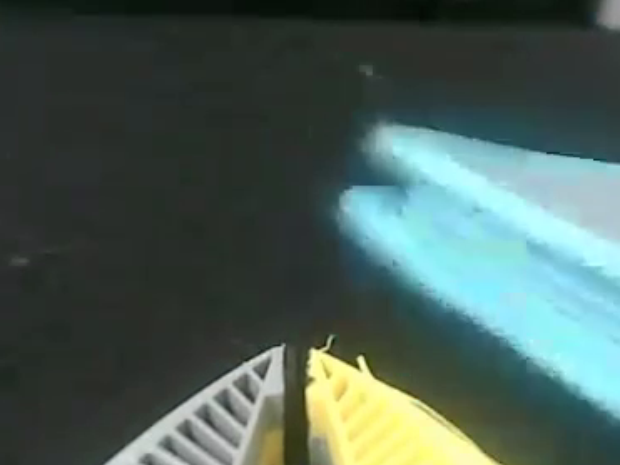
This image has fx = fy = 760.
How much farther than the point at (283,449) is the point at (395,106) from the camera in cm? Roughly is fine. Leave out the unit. 26
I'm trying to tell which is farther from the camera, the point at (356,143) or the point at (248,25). point at (248,25)
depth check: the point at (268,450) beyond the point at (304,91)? no
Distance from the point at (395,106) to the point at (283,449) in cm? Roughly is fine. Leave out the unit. 28
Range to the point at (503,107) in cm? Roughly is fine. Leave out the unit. 37
